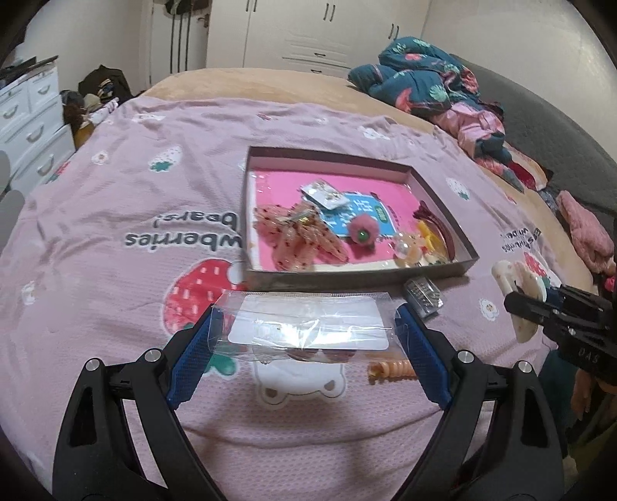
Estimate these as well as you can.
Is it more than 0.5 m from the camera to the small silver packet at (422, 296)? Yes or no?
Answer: No
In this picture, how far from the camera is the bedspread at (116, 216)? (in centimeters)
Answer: The camera is 22.7 cm from the bedspread at (116, 216).
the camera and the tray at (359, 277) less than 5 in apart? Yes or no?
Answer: No
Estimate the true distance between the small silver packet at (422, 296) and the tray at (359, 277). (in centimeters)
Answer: I get 8.0 cm.
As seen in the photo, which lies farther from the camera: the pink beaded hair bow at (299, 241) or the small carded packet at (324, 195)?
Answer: The small carded packet.
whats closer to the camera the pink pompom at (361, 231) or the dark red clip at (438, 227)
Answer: The pink pompom is closer.
